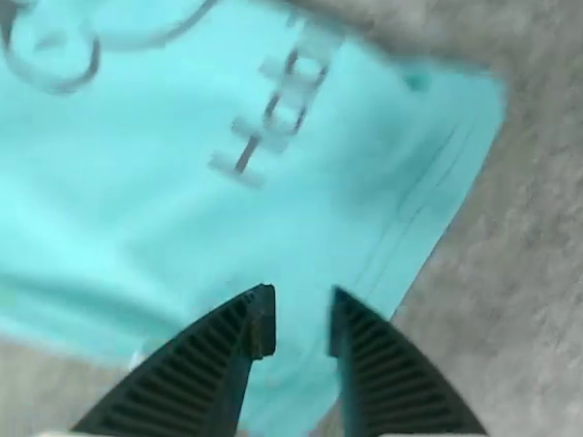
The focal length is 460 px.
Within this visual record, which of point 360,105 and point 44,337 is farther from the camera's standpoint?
point 44,337

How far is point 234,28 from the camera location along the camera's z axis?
0.151 metres

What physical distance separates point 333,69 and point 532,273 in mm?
111

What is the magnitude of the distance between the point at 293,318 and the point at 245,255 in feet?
0.114

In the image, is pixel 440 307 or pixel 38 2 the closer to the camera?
pixel 38 2

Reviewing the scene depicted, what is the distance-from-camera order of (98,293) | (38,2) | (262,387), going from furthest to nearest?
1. (262,387)
2. (98,293)
3. (38,2)

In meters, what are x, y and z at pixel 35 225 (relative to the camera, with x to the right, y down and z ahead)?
(-0.090, 0.003, 0.168)

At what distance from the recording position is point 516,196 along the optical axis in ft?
0.554

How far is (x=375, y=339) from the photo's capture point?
106 millimetres

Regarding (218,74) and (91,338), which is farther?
(91,338)

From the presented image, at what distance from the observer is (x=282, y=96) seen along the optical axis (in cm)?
15.9

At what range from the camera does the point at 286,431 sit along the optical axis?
214 millimetres

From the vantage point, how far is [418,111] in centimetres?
15.9

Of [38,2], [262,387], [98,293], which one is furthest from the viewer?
[262,387]

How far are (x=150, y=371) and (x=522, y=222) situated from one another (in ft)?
0.466

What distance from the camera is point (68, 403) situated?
21.2 centimetres

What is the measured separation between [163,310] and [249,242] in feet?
0.155

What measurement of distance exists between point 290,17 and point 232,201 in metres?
0.064

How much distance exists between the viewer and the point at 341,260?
0.587 ft

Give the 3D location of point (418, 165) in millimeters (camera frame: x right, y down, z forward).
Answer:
(45, -19, 166)

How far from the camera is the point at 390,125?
0.161m

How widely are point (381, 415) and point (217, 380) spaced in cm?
3.3

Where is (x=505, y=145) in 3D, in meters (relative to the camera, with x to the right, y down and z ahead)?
(0.075, -0.026, 0.162)
